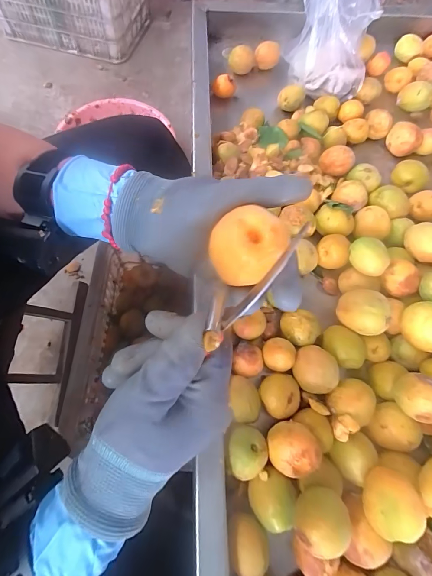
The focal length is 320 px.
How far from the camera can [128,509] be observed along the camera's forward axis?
20.6 cm

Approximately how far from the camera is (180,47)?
1.118 metres

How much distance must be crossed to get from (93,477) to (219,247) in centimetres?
15.5

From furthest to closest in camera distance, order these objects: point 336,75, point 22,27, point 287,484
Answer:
point 22,27
point 336,75
point 287,484

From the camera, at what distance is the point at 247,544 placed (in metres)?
0.323

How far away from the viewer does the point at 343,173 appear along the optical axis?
470 millimetres

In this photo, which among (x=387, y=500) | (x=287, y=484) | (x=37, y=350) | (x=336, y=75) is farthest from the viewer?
(x=37, y=350)

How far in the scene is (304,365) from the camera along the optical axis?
1.214ft

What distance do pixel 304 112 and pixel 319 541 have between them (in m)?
0.539

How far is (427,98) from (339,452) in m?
0.557

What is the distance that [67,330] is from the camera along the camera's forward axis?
2.382 ft

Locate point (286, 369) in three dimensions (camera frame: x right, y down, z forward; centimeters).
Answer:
(7.2, 8.1, 37.8)

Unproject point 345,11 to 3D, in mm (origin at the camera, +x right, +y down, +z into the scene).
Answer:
(192, -416, 434)

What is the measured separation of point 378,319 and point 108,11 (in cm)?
120.9

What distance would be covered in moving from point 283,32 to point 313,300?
0.528 meters

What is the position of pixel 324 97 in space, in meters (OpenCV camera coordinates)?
(0.181, -0.330, 0.515)

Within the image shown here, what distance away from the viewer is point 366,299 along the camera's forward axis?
14.93 inches

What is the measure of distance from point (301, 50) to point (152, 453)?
0.610 metres

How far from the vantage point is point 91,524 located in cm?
19.6

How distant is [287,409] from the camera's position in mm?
362

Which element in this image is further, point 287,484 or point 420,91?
point 420,91

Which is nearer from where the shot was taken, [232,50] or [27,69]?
[232,50]

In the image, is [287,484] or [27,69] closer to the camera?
[287,484]
